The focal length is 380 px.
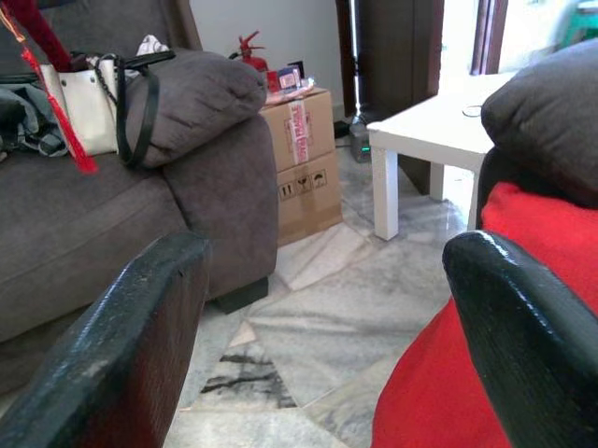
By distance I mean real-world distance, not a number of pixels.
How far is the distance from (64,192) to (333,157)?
68.4 centimetres

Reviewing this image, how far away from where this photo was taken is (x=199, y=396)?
776 mm

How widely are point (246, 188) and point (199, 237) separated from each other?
71.1cm

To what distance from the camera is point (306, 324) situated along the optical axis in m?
0.89

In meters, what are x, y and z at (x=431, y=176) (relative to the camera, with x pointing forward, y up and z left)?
(1.218, 0.155, -0.428)

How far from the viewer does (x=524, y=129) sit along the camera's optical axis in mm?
409

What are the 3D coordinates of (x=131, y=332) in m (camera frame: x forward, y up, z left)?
(0.058, -0.017, 0.026)

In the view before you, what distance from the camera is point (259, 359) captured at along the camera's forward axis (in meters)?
0.83

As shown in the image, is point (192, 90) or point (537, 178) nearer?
point (537, 178)

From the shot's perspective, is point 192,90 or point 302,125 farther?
point 302,125

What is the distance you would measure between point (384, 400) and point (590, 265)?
278 millimetres

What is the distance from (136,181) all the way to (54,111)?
17.5cm

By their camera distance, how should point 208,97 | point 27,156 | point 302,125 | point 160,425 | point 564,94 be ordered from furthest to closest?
point 302,125 > point 27,156 > point 208,97 > point 564,94 > point 160,425

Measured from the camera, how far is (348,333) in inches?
33.32

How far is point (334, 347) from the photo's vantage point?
0.82 metres

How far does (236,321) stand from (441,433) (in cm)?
62.2

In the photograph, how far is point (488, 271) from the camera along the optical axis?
7.8cm

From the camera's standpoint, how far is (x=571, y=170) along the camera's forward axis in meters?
0.38

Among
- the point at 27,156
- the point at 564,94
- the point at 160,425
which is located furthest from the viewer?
the point at 27,156

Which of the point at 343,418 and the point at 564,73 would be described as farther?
the point at 343,418

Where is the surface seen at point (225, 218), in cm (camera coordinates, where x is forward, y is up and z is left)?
(80.3, 1.2, 15.7)

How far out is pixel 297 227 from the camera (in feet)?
3.71

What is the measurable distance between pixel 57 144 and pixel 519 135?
84.3cm
